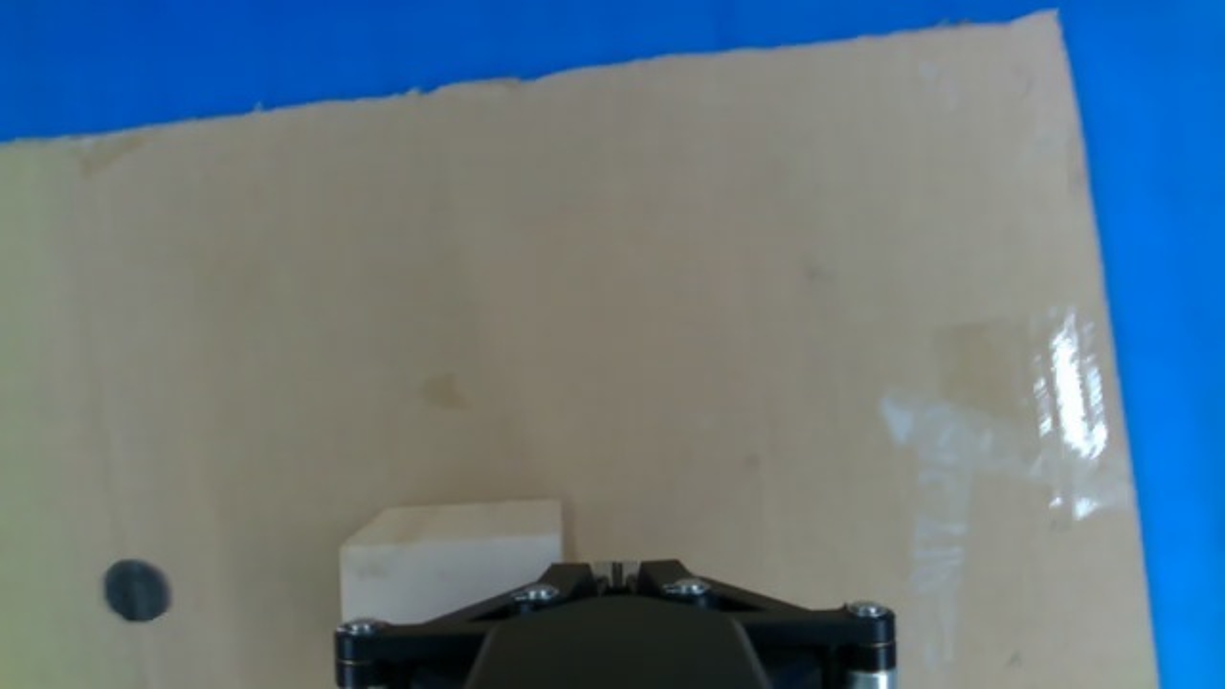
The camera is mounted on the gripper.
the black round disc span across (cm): 2.2
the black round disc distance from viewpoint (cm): 29.6
